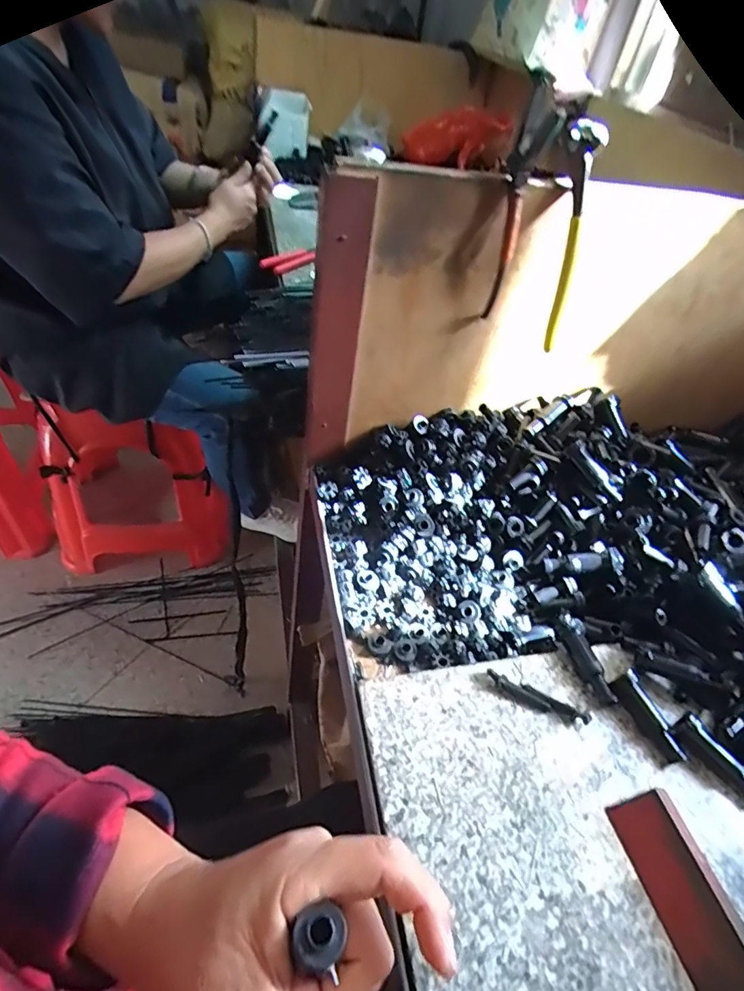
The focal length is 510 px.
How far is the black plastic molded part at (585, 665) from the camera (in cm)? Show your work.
Edges: (561, 614), (607, 706)
True span ≈ 8.0 cm
Span in pixels = √((607 − 561)² + (706 − 614)²) = 103 px
Distance from the camera = focal length × true span ÷ span in pixels = 510 × 8.0 ÷ 103 = 39.6 cm
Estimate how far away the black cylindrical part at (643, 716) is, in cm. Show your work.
Edges: (619, 675), (675, 763)
True span ≈ 7.7 cm
Span in pixels = √((675 − 619)² + (763 − 675)²) = 104 px
Distance from the camera = focal length × true span ÷ span in pixels = 510 × 7.7 ÷ 104 = 37.8 cm
